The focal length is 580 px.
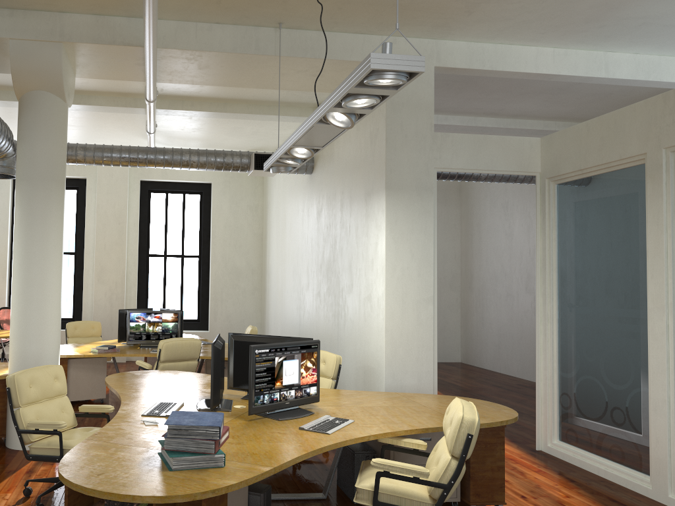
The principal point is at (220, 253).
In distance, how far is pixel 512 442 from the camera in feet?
21.7

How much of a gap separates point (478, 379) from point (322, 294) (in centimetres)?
472

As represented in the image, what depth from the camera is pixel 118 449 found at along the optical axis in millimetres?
3488

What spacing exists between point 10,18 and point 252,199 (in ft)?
25.8

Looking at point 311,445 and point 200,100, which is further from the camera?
point 200,100

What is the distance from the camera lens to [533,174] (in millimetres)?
6443

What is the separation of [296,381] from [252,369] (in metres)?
0.51

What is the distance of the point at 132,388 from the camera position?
5.46 meters

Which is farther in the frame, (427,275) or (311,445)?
(427,275)

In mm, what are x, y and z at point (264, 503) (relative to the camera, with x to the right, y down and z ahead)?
(281, 1597, 3733)

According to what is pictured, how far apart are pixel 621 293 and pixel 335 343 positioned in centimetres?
333

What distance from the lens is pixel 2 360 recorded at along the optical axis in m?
11.3

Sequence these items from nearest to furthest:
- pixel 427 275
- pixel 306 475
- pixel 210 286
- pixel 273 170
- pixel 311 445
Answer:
pixel 311 445
pixel 306 475
pixel 273 170
pixel 427 275
pixel 210 286

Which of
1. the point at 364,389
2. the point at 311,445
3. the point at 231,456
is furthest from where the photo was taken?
the point at 364,389

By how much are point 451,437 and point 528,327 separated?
29.1ft

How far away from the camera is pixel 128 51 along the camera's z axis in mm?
6118

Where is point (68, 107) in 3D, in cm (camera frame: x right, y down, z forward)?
(-168, -162, 648)

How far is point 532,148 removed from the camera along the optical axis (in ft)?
21.1

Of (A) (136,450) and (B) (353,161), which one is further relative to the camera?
(B) (353,161)

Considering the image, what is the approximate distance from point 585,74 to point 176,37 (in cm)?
459

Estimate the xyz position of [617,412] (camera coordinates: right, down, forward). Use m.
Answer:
(3.67, 1.48, 5.40)

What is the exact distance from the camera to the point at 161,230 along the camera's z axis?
20.5 meters

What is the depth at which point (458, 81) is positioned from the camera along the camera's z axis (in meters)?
7.66
